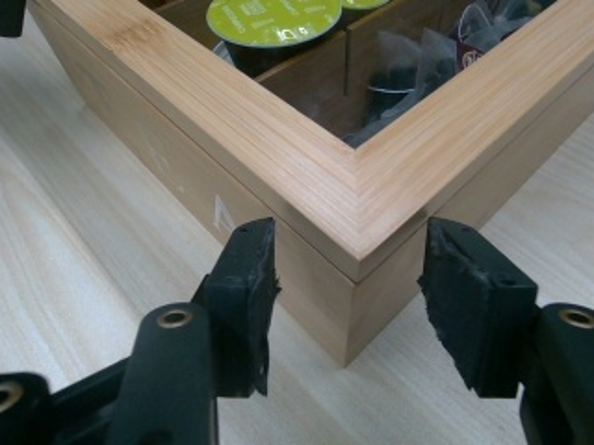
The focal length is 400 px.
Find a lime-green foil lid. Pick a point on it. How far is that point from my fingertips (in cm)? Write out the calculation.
Where the fingertips would meet: pixel (346, 245), depth ≈ 11.2 cm
Lime-green foil lid: pixel (258, 23), depth ≈ 15.1 cm
Forward = object depth - fingertip depth = 15.1 - 11.2 = 3.9 cm
Right of the fingertips ≈ -3.0 cm
Down from the fingertips ≈ -8.1 cm
Distance = sqrt(forward^2 + right^2 + down^2) = sqrt(3.9^2 + (-3.0)^2 + (-8.1)^2) = 9.5 cm
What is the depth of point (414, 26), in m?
0.190
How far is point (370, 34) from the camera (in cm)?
17.1
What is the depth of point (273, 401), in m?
0.151
